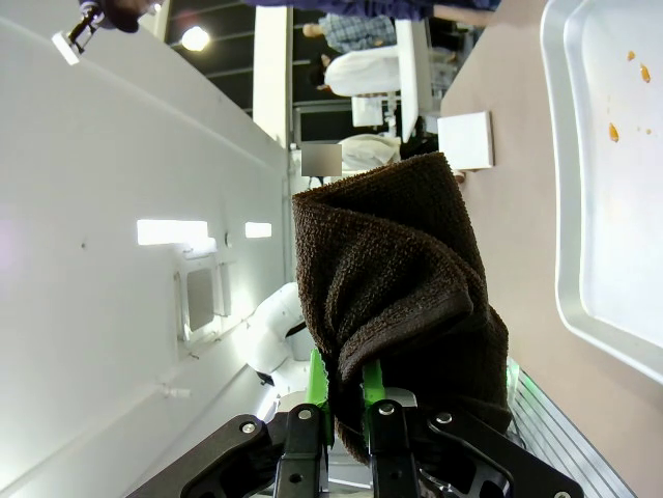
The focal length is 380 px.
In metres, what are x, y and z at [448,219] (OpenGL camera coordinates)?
(0.038, 0.013, -0.125)

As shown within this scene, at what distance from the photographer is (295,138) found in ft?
17.03

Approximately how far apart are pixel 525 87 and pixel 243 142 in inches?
156.46

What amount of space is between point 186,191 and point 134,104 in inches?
35.64

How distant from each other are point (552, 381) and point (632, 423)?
17.9 cm

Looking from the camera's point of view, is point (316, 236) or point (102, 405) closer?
point (316, 236)

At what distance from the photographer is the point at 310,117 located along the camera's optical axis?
511.4 centimetres

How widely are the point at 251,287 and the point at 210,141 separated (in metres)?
1.66

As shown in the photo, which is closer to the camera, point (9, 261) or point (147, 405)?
point (9, 261)

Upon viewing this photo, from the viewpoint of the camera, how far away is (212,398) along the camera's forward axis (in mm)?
3055

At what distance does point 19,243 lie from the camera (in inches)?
52.62

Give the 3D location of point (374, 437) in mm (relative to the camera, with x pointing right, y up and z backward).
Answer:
(10, -46, -88)

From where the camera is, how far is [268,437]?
9.2 cm

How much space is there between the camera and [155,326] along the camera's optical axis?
2.43m

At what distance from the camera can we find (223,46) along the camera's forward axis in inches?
170.32

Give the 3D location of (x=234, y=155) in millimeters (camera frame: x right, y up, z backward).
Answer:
(-1075, 1088, -3821)

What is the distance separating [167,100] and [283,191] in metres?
2.66

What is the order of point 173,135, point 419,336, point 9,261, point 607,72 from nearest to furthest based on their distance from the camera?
point 419,336 → point 607,72 → point 9,261 → point 173,135

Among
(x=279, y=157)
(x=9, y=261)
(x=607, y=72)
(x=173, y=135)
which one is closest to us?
(x=607, y=72)

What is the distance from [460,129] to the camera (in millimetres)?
676

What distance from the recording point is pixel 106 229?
6.536 feet

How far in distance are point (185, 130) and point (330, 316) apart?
324.6 cm

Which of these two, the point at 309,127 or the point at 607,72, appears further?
the point at 309,127
